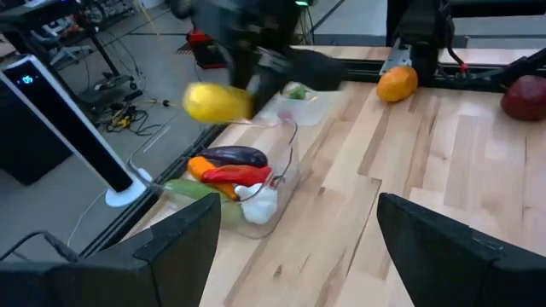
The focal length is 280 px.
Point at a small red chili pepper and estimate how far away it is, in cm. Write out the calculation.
Location: (245, 175)
Edge pixels: (203, 174), (266, 176)
Size in pixels = √((266 − 203)² + (176 − 174)²) = 63 px
Actual size ≈ 10.6 cm
Distance = focal length × actual size ÷ size in pixels = 280 × 10.6 ÷ 63 = 47.1 cm
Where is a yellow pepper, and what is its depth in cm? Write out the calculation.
Location: (215, 102)
Edge pixels: (217, 84), (217, 122)
Size in pixels = 122 − 84 = 38 px
Actual size ≈ 4.0 cm
Distance = focal length × actual size ÷ size in pixels = 280 × 4.0 ÷ 38 = 29.5 cm
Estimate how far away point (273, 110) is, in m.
0.640
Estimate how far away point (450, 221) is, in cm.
7.8
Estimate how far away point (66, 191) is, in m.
2.073
